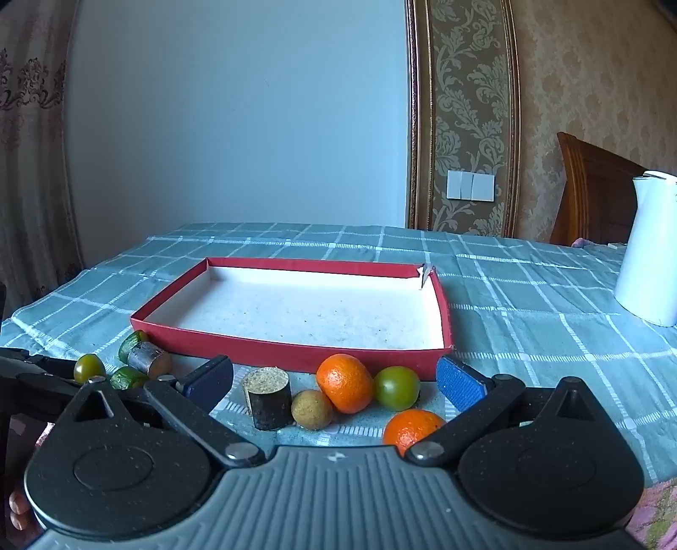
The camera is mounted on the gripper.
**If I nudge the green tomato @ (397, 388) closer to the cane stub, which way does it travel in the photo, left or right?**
left

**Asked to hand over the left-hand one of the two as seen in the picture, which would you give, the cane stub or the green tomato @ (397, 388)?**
the cane stub

